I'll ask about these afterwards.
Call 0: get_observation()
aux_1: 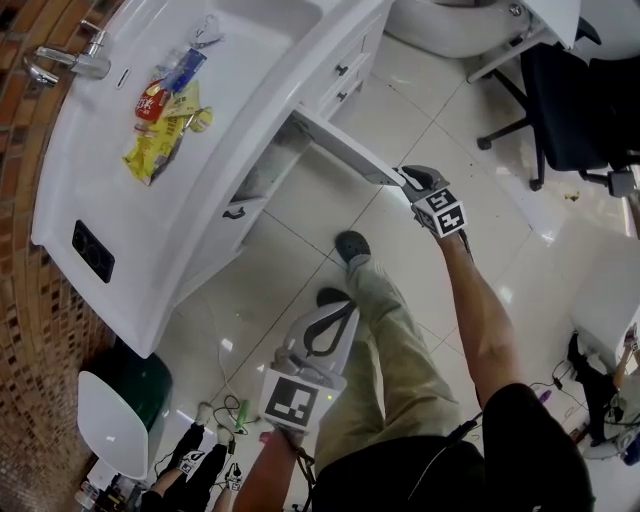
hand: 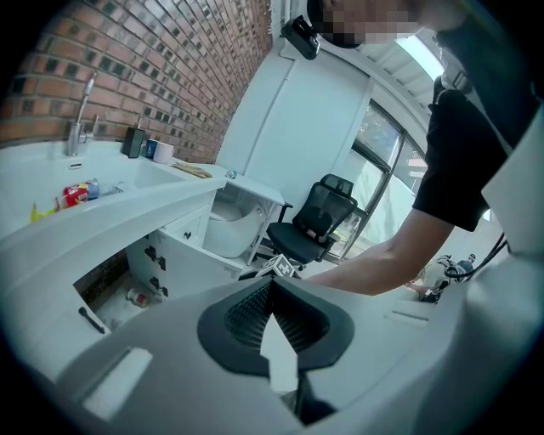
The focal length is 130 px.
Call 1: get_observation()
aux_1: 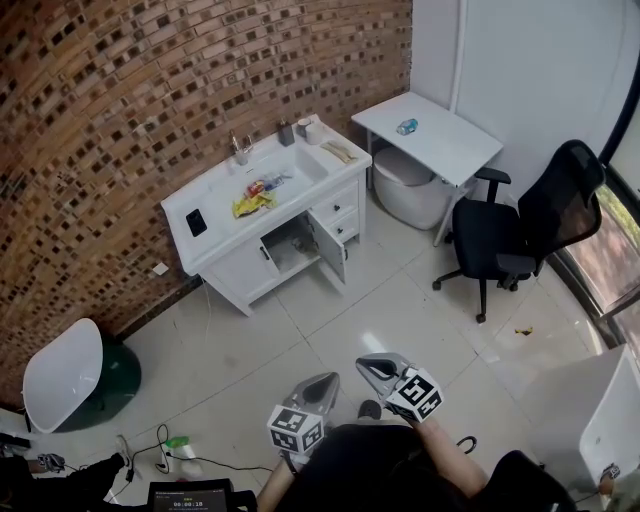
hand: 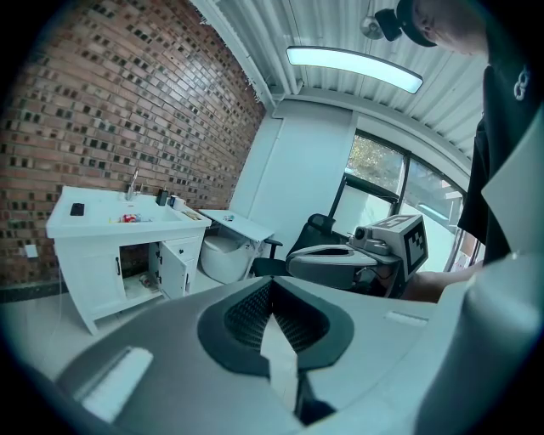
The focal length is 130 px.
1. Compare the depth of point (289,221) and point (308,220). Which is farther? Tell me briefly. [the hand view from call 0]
That would be point (289,221).
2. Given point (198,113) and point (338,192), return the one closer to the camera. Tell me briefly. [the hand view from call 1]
Point (198,113) is closest.
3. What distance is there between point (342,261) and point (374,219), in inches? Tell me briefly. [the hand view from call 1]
roughly 81.0 in
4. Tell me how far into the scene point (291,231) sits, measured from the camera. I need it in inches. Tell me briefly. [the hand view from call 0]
Roughly 49.4 in.
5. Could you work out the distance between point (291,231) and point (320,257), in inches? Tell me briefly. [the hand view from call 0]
Just about 14.4 in.
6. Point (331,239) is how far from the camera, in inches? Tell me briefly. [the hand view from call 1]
Close to 47.7 in.
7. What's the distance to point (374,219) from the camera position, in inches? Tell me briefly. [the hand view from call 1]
Roughly 63.2 in.
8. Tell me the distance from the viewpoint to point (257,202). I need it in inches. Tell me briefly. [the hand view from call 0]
About 44.3 in from the camera.
